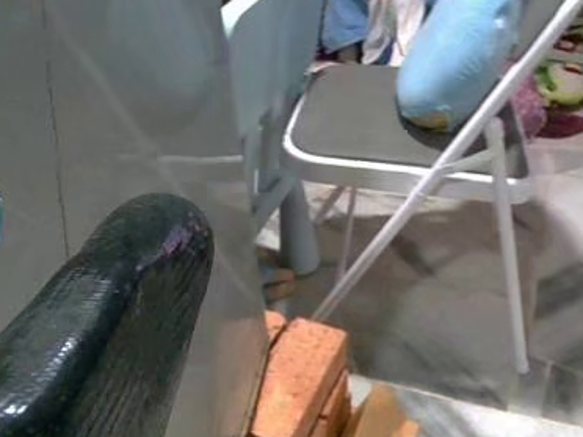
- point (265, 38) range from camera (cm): 86.4
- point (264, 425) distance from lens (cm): 80.9
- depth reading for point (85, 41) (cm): 43.8
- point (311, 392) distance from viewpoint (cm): 84.5
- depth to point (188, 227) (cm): 9.2
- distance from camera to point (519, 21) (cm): 83.3
